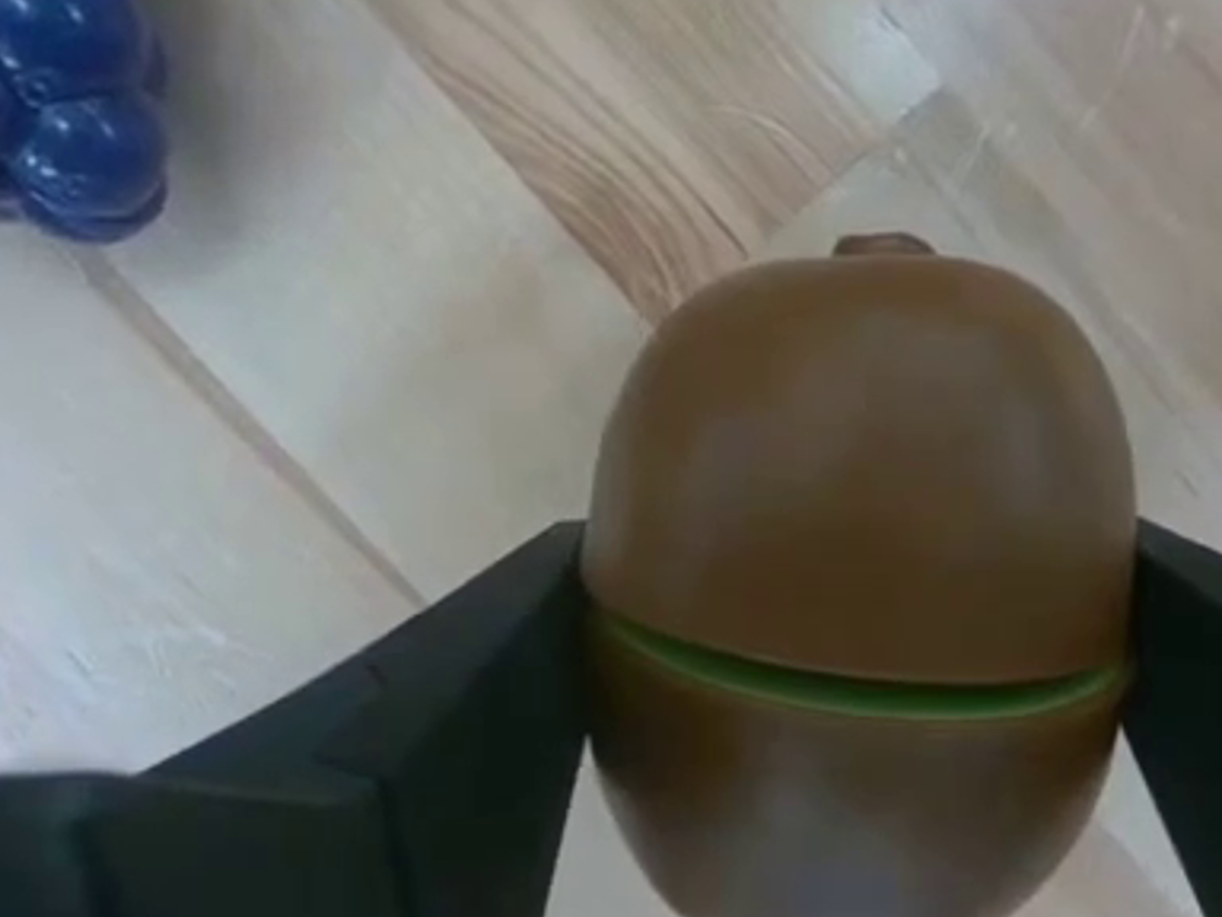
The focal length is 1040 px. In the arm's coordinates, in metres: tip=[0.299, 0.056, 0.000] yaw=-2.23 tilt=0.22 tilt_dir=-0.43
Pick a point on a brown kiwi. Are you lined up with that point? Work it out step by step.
Brown kiwi: at (860, 609)
Going straight down, the gripper lands at: (848, 556)
Error right in the picture ≈ -0.001 m
Error up in the picture ≈ 0.006 m (measured parallel to the ground, though from here the point appears below the landing spot)
Picture right, in the arm's axes = (cos(yaw), sin(yaw)) = (cos(-2.23), sin(-2.23)) = (-0.612, -0.790)
Picture up, in the arm's axes = (-sin(yaw), cos(yaw)) = (0.790, -0.612)
Move = error right * picture right + error up * picture up = -0.001 * (-0.612, -0.790) + 0.006 * (0.790, -0.612) = (0.005, -0.003) m
Target = tip + move = (0.299, 0.056) + (0.005, -0.003) = (0.304, 0.053) m
Length of the move = sqrt(0.005^2 + (-0.003)^2) = 0.006 m
Lined up (within 0.02 m)? 0.006 < 0.02, so yes
